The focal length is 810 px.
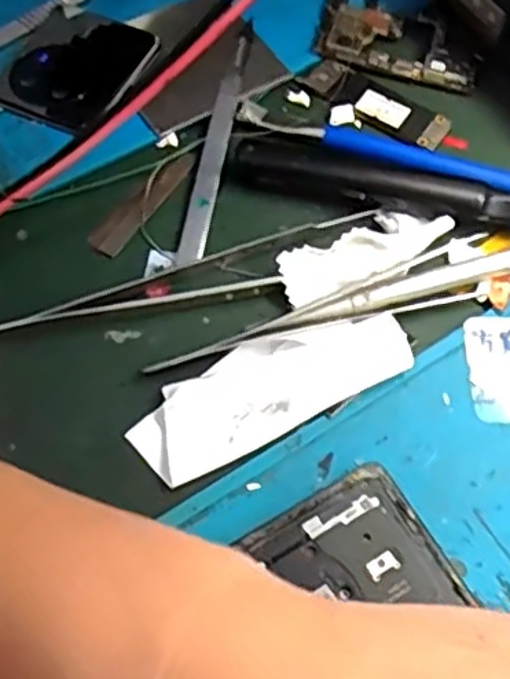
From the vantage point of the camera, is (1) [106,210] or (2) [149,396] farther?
(1) [106,210]

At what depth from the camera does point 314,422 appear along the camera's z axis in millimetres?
268

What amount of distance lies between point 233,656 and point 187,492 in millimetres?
102

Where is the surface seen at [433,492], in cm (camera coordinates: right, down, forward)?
(5.7, 4.9, 25.9)

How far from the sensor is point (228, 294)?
0.944ft

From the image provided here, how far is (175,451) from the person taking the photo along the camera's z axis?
0.868 ft

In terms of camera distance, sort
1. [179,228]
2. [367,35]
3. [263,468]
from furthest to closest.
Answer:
1. [367,35]
2. [179,228]
3. [263,468]

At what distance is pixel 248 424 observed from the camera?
270 mm

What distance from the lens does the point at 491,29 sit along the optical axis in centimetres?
31.8

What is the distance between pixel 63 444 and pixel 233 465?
56 millimetres

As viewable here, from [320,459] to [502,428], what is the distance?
0.062 m

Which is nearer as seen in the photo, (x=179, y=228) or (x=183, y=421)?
(x=183, y=421)

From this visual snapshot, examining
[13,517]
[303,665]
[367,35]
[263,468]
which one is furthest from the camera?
[367,35]

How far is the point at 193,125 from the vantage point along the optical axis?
1.064 feet

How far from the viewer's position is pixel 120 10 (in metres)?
0.358

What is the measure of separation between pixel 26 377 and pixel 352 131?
0.535 feet

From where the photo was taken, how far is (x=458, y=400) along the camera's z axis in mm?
273

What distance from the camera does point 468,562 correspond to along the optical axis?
24.9 cm

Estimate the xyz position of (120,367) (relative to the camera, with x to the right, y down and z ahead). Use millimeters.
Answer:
(-46, 9, 279)

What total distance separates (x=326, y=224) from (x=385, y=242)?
0.026m

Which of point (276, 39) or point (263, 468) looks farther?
point (276, 39)

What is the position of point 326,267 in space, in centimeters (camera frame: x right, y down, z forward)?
(2.6, -2.6, 28.8)

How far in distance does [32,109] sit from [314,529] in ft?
0.663
